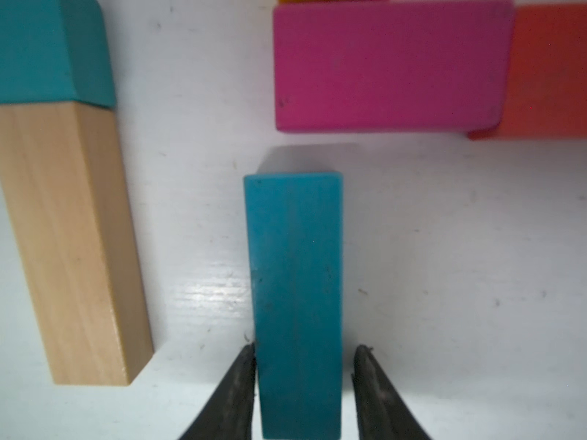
Q1. How far do you reckon the point at (89, 53) is from the point at (294, 311)? Measure in cm. Number only.
A1. 9.6

Q2. What is the depth value of the point at (550, 156)? Measure in cm. Number only.
A2. 7.8

Q3. Depth estimate for the point at (44, 233), please. Measure in cm. Number only.
A3. 8.1

Q4. From this vantage point, how far off is the point at (455, 51)? Measure in cm. Number only.
A4. 6.5

Q5. The point at (329, 141) to the point at (44, 233), how far? Measure in cm. Number only.
A5. 9.6

